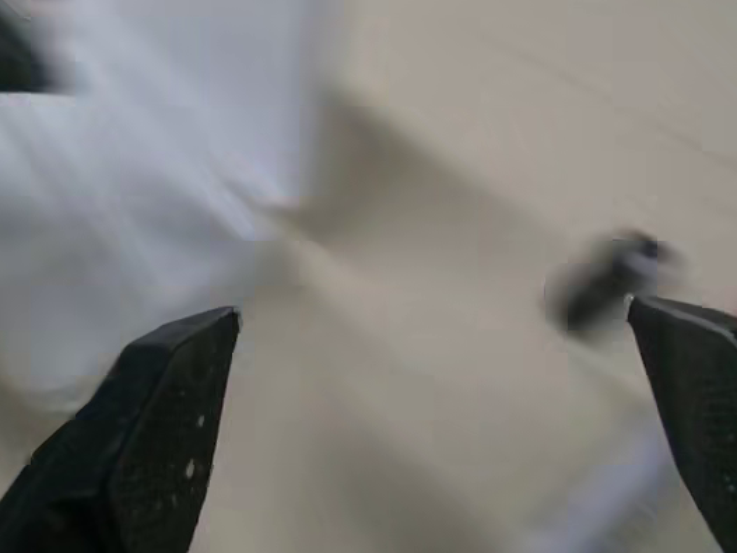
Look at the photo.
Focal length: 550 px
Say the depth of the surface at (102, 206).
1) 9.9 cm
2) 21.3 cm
2
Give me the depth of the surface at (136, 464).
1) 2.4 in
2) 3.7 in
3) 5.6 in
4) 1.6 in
1
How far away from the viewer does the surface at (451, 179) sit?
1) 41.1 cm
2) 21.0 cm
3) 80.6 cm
2
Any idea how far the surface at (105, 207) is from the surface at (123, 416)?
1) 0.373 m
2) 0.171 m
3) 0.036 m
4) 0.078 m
2
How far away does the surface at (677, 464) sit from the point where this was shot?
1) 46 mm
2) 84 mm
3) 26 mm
2
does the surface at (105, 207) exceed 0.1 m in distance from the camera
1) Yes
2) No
1
